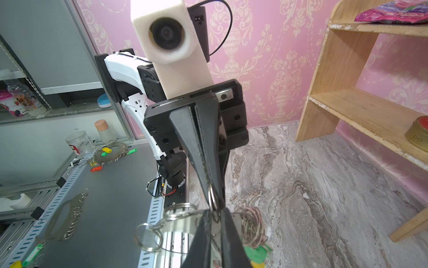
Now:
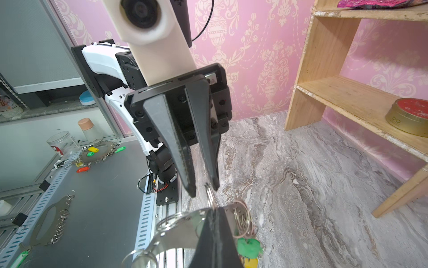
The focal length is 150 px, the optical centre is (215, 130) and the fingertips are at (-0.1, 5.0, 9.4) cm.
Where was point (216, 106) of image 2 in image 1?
[228, 122]
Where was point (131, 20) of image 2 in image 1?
[157, 42]
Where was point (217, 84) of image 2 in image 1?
[233, 99]
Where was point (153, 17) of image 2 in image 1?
[177, 39]
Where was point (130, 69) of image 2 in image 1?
[151, 82]
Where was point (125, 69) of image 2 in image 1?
[146, 82]
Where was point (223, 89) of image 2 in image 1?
[240, 104]
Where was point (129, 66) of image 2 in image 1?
[149, 80]
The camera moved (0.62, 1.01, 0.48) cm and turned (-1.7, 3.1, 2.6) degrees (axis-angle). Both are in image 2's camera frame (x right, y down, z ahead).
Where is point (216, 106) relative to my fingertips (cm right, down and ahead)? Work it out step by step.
Same point in image 1: (228, 122)
Lens distortion: small, but non-square pixels can throw off triangulation
Estimated depth ≈ 17.0 cm
Right of the camera ≈ 0.2 cm
Down from the camera ≈ -2.5 cm
From the fingertips = (right, down, depth) - fingertips = (0.2, -2.5, 17.0) - (-0.1, 5.0, 9.4) = (0.3, -7.5, 7.6) cm
Would closing now pinch that exact spot? no
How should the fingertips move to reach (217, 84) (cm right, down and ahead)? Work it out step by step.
Same point in image 1: (233, 99)
Lens distortion: small, but non-square pixels can throw off triangulation
Estimated depth ≈ 16.0 cm
Right of the camera ≈ 0.2 cm
Down from the camera ≈ -4.6 cm
From the fingertips = (right, down, depth) - fingertips = (0.2, -4.6, 16.0) - (-0.1, 5.0, 9.4) = (0.3, -9.6, 6.6) cm
Would closing now pinch that exact spot? no
